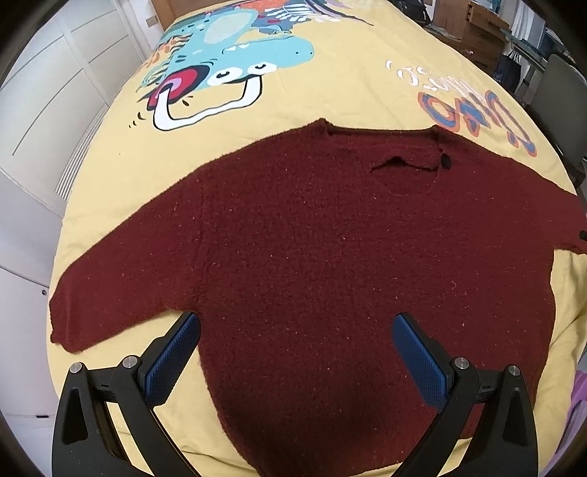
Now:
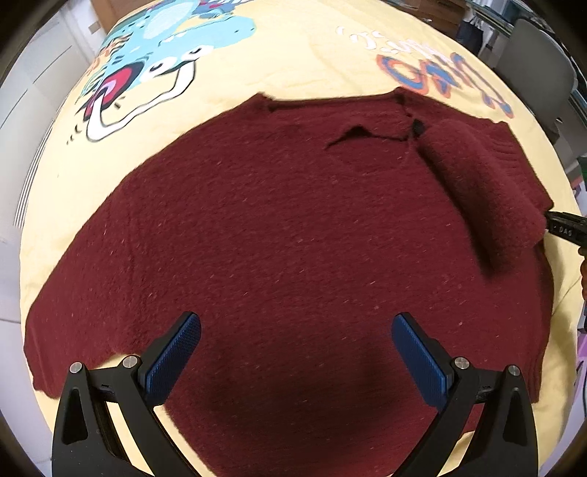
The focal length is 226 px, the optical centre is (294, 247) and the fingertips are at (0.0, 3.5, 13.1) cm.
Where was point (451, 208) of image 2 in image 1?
[465, 230]
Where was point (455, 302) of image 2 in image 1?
[460, 306]
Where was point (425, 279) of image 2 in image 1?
[436, 282]
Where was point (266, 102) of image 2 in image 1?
[327, 127]
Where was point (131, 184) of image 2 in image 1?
[207, 173]
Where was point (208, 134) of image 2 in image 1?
[277, 145]
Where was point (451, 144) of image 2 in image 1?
[472, 178]
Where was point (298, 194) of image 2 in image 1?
[346, 203]
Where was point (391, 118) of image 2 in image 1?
[424, 152]
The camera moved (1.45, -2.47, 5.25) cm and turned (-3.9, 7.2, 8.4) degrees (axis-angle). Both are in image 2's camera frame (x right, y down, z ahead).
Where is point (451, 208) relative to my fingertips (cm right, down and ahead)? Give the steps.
In image 1: (465, 230)
Lens distortion: too large to triangulate
Depth by eye ≈ 18.1 cm
Right of the camera ≈ 15.5 cm
Down from the camera ≈ -3.8 cm
From the fingertips = (right, down, depth) - fingertips = (15.5, -3.8, 18.1) - (0.0, 3.5, 13.1) = (15.5, -7.3, 5.0) cm
If I closed now, would that point be between the fingertips? no
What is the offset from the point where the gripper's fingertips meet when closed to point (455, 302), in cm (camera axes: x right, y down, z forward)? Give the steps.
In image 1: (460, 306)
Lens distortion: too large to triangulate
Depth by eye ≈ 16.1 cm
Right of the camera ≈ 14.4 cm
Down from the camera ≈ 5.0 cm
From the fingertips = (right, down, depth) - fingertips = (14.4, 5.0, 16.1) - (0.0, 3.5, 13.1) = (14.4, 1.5, 3.0) cm
If I closed now, would that point be between the fingertips? no
